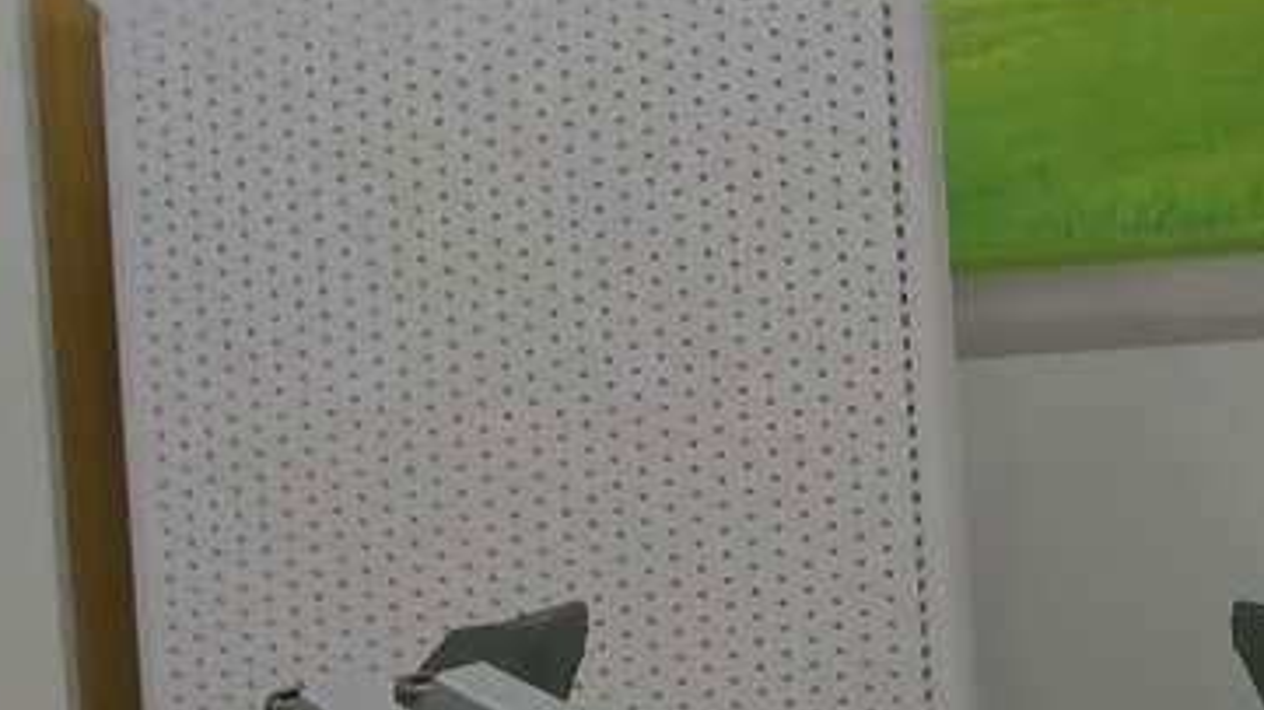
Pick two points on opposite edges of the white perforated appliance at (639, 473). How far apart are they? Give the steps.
Physical span ≈ 53.8 cm
Endpoints: (133, 511), (954, 451)
Apparent span = √((954 − 133)² + (511 − 451)²) = 823 px
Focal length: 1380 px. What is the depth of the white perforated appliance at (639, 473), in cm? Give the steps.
Distance from the camera = focal length × physical span ÷ apparent span = 1380 × 53.8 ÷ 823 = 90.2 cm
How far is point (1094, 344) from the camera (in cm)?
136.0
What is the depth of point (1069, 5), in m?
1.351
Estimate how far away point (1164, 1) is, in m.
1.342
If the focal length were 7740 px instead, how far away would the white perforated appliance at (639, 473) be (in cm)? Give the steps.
Distance from the camera = focal length × physical span ÷ apparent span = 7740 × 53.8 ÷ 823 = 506.0 cm
